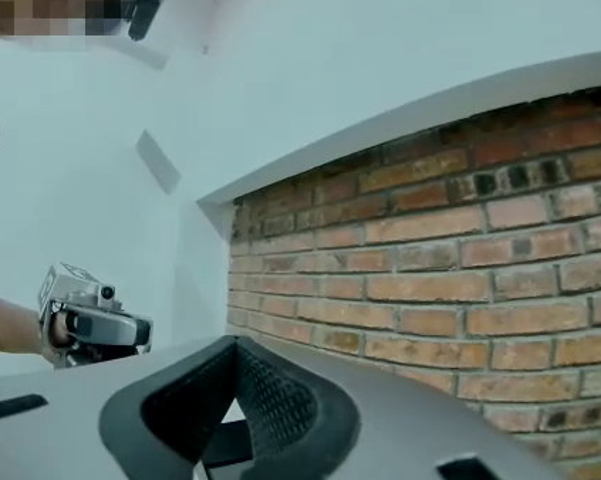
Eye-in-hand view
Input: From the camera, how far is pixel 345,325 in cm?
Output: 47.4
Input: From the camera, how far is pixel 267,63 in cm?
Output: 53.1
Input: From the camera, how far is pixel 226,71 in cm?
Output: 67.6
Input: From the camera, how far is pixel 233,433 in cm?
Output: 33.2
